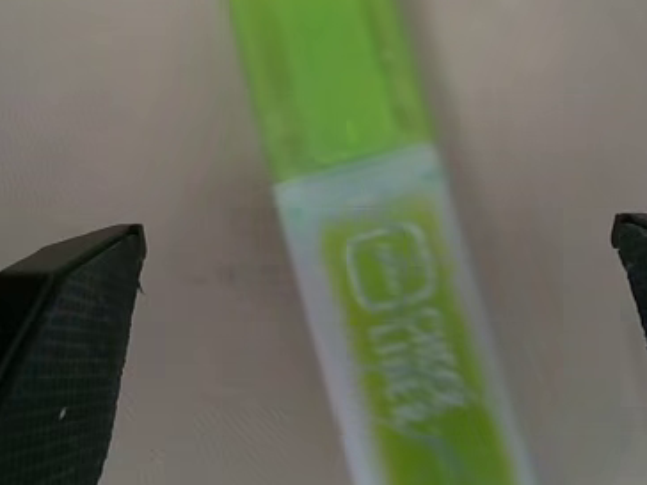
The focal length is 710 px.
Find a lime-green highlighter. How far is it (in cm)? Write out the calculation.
Pixel: (390, 290)
Edge pixels: (307, 310), (468, 266)
Span in the image = √((468 − 307)² + (310 − 266)²) = 167 px
Physical span ≈ 2.5 cm
Distance = focal length × physical span / span in the image = 710 × 2.5 / 167 = 10.6 cm
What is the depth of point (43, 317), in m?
0.070
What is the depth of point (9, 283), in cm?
7.4
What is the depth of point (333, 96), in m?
0.109
